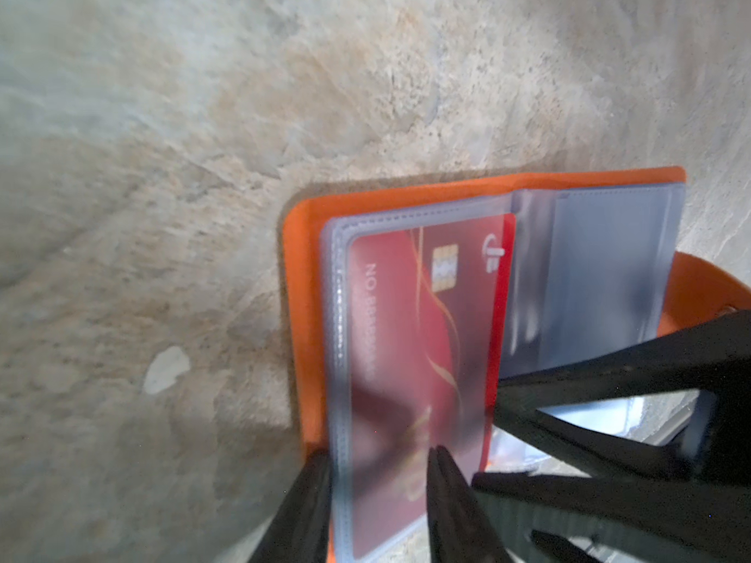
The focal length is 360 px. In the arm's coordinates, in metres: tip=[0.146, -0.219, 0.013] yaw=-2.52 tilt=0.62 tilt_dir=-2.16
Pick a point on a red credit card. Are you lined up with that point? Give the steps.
Red credit card: at (427, 276)
Going straight down, the gripper lands at: (373, 468)
Gap right in the picture ≈ 0.015 m
Gap up in the picture ≈ 0.046 m
Picture right, in the arm's axes = (cos(yaw), sin(yaw)) = (cos(-2.52), sin(-2.52)) = (-0.813, -0.582)
Picture up, in the arm's axes = (-sin(yaw), cos(yaw)) = (0.582, -0.813)
Move = gap right × picture right + gap up × picture up = 0.015 × (-0.813, -0.582) + 0.046 × (0.582, -0.813) = (0.015, -0.046) m
Goal = tip + move = (0.146, -0.219) + (0.015, -0.046) = (0.161, -0.265) m
Distance to move = √(0.015² + (-0.046)²) = 0.048 m
Lined up (within 0.02 m)? 0.048 ≥ 0.02, so no
